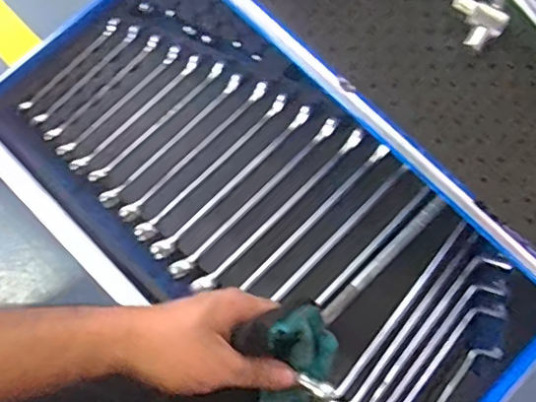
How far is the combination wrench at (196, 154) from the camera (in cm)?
59.5
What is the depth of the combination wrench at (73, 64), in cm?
61.8
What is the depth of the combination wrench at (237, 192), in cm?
58.5
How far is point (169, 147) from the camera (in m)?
0.597
